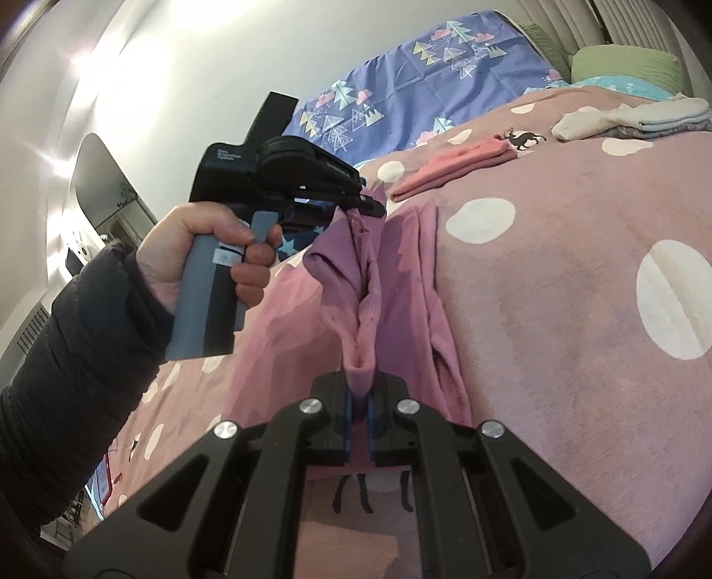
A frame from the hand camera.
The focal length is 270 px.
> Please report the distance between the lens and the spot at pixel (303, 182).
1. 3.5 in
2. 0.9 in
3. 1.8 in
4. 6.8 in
4
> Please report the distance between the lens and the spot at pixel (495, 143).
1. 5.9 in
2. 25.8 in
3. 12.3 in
3
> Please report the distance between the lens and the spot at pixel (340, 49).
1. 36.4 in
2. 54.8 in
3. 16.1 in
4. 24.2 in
1
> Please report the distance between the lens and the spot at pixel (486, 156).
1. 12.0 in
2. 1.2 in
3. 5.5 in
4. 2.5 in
1
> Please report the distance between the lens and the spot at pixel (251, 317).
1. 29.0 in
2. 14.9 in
2
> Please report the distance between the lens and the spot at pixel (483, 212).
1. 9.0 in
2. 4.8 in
1
